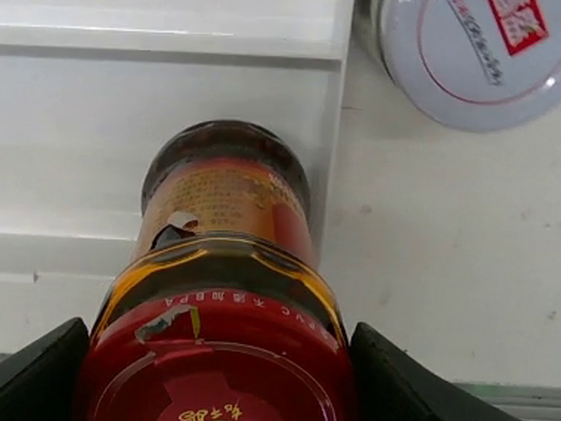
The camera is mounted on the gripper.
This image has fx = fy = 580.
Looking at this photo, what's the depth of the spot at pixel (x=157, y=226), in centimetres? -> 16 centimetres
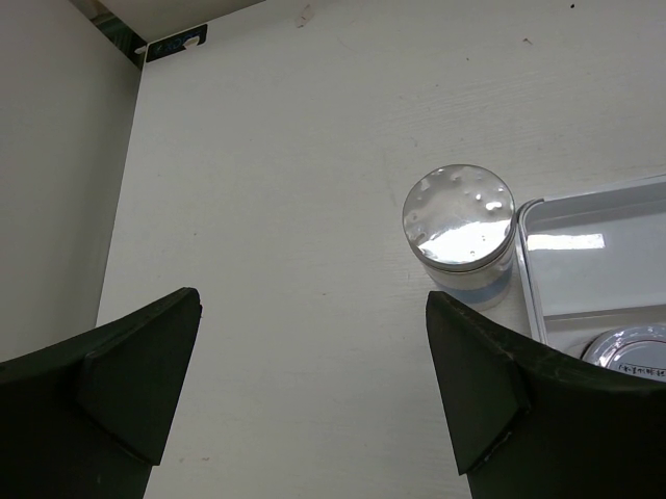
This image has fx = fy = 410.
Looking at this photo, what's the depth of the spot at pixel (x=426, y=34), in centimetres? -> 43 centimetres
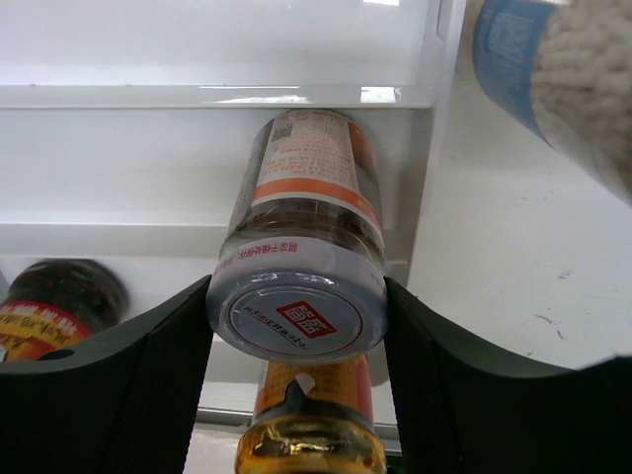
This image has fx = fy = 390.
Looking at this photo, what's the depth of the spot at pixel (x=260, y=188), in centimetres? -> 14 centimetres
